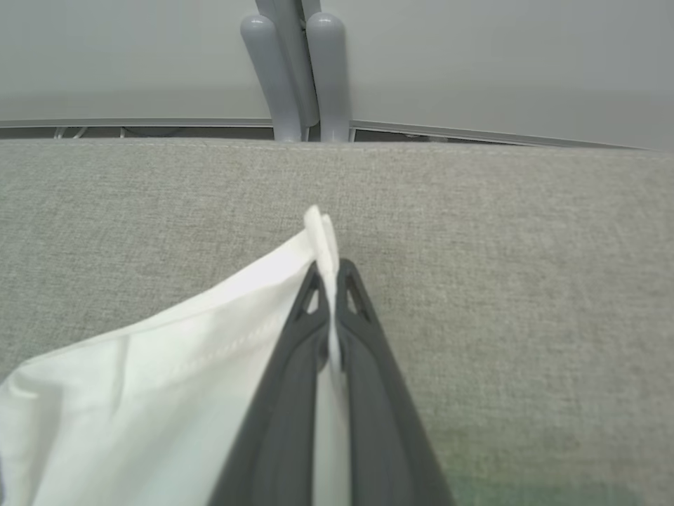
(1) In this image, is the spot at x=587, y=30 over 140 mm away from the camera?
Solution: Yep
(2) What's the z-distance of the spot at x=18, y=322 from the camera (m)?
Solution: 0.129 m
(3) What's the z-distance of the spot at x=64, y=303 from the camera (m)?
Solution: 0.131 m
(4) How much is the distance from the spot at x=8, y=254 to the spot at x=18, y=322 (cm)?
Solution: 3.5 cm
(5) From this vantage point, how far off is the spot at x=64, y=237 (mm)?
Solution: 145 mm
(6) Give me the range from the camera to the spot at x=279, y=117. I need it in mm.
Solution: 441 mm
